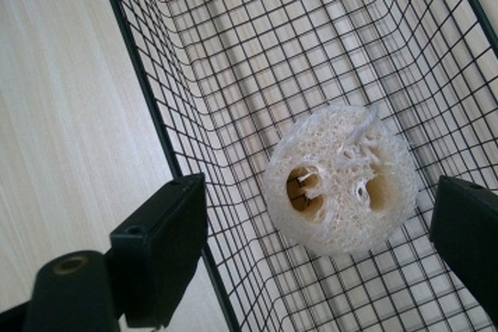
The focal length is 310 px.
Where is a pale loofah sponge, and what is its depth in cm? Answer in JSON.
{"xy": [340, 191], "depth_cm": 12.2}
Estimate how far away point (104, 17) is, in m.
0.226
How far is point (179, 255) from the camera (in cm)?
7.8
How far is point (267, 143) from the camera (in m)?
0.208
